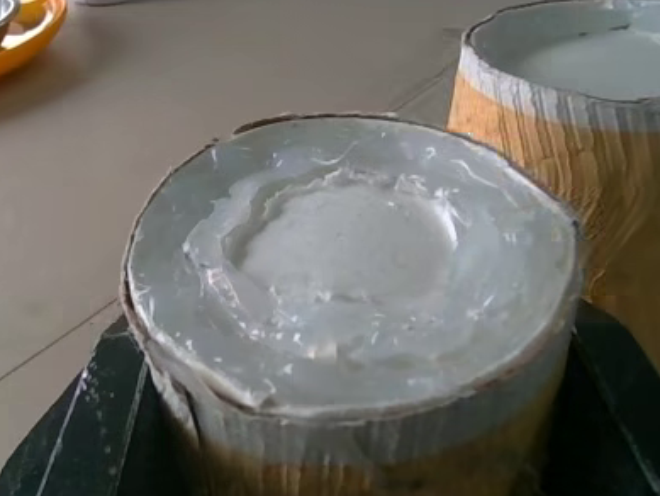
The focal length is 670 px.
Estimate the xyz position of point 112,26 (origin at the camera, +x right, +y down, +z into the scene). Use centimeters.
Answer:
(-14.9, -15.2, 45.2)

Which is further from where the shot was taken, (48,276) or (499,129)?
(48,276)

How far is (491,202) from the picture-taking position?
0.077 m

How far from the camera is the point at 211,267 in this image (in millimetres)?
71

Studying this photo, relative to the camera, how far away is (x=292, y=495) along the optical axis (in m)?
0.061

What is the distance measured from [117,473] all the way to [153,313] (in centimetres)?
1.6

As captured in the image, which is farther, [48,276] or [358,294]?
[48,276]

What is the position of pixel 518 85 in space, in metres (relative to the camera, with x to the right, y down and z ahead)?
(0.029, -0.025, 0.107)

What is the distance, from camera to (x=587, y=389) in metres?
0.069

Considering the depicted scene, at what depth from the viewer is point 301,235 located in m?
0.076

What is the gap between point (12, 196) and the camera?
26.5 cm

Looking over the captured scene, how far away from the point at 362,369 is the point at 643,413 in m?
0.027

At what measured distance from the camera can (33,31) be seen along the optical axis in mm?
407

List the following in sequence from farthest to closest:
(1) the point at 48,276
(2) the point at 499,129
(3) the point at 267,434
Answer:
(1) the point at 48,276, (2) the point at 499,129, (3) the point at 267,434

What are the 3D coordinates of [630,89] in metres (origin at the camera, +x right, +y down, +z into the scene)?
(0.049, -0.026, 0.115)

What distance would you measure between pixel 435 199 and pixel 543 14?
0.245 feet

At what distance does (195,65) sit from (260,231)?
0.328 meters

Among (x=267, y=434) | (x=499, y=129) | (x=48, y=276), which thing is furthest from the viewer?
(x=48, y=276)

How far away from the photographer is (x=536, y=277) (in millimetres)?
67

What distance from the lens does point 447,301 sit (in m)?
0.067

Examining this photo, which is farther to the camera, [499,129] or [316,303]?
[499,129]

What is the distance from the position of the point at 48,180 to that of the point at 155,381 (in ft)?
0.770

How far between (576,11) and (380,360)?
10.3 cm
